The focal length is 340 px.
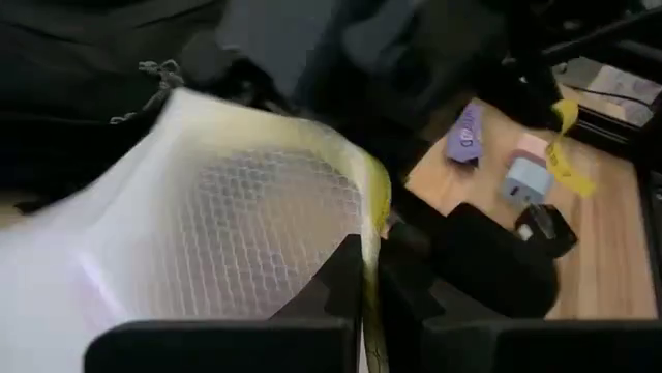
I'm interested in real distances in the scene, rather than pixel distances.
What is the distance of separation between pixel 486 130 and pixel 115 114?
0.413 metres

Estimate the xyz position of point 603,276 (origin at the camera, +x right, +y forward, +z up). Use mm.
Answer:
(240, 294, -77)

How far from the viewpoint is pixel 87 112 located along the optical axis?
0.854 feet

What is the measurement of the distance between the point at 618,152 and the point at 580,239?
210 mm

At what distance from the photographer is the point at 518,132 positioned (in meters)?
0.446

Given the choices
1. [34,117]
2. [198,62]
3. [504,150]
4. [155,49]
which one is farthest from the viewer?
[504,150]

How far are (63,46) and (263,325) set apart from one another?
41.5 centimetres

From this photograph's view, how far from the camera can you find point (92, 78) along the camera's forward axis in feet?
0.980

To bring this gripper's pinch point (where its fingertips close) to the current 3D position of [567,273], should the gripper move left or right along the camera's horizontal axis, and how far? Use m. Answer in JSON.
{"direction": "right", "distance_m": 0.195}

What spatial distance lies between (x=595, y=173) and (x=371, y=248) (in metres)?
0.445

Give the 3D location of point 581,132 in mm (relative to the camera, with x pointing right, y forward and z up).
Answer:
(337, 451, 78)

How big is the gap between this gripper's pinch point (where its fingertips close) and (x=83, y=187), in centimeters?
25.9

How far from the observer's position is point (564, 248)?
280mm

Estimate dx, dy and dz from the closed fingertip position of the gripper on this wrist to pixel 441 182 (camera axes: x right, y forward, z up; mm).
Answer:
(101, 239, 26)

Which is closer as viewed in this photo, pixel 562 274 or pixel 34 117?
pixel 34 117

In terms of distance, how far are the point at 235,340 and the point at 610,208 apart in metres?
0.454

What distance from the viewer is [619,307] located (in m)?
0.273

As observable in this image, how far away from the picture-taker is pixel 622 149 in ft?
1.440

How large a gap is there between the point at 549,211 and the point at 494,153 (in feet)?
0.402

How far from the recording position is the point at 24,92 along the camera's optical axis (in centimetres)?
23.8

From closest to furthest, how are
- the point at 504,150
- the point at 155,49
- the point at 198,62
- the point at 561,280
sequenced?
1. the point at 198,62
2. the point at 561,280
3. the point at 155,49
4. the point at 504,150

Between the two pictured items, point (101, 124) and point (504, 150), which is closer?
point (101, 124)

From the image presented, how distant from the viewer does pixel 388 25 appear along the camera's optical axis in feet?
0.285

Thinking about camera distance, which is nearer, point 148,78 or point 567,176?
point 148,78

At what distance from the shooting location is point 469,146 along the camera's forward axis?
37.6 centimetres

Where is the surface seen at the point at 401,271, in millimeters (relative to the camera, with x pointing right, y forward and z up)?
(15, 76, -19)

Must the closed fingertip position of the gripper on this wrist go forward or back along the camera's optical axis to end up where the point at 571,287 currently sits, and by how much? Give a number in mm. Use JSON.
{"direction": "forward", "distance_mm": 170}
